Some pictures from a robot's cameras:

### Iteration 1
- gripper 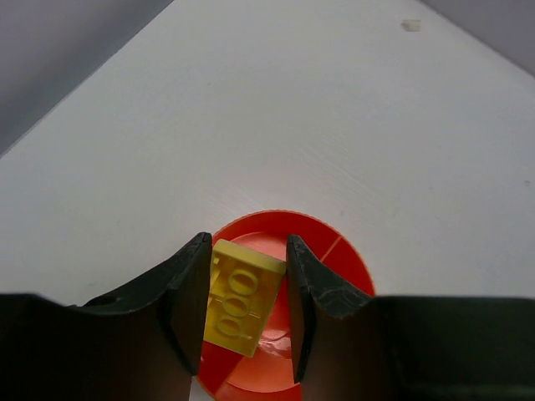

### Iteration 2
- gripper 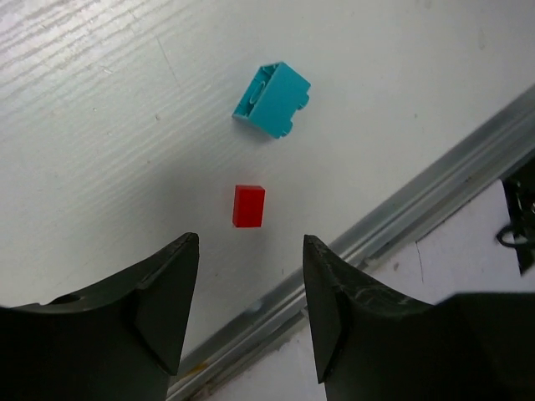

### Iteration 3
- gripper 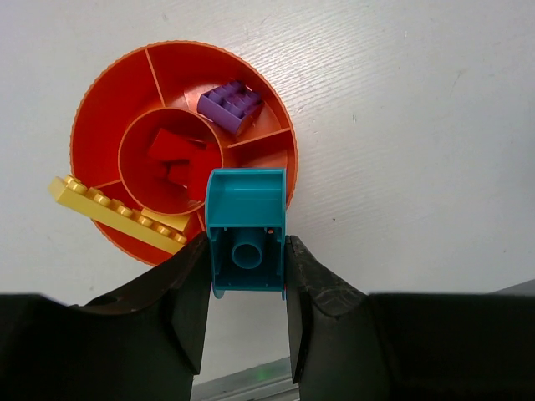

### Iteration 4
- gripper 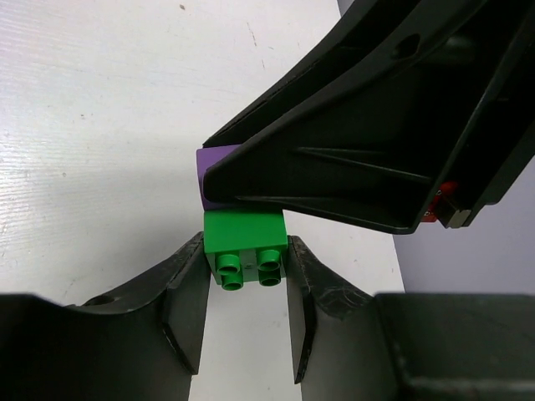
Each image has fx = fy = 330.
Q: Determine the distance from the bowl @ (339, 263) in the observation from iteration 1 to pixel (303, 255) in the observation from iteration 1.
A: 16.1 cm
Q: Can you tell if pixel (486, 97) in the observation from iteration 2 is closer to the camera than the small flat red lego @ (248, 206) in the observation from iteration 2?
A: No
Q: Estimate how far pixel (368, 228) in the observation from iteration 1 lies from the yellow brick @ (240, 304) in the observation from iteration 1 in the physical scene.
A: 25.6 cm
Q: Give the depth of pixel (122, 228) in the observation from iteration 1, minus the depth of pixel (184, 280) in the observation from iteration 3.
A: 23.6 cm
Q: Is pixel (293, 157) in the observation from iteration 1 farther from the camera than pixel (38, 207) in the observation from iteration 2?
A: Yes
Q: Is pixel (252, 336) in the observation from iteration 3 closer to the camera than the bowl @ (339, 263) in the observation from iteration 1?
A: No
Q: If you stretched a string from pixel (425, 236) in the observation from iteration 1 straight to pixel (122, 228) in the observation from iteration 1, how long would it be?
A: 33.2 cm
